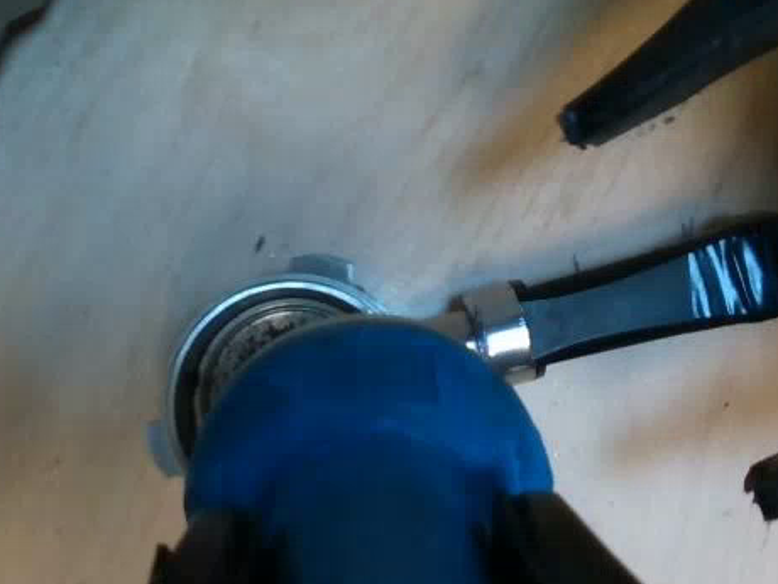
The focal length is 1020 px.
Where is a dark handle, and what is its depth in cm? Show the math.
Pixel: (741, 273)
Edges: (656, 252), (676, 334)
Size in pixels = sqrt((676 - 656)^2 + (334 - 252)^2) = 84 px
Real size ≈ 2.1 cm
Depth = focal length * real size / size in pixels = 1020 * 2.1 / 84 = 25.5 cm
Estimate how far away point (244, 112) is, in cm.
27.1
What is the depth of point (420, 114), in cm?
27.5
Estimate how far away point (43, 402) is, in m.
0.26
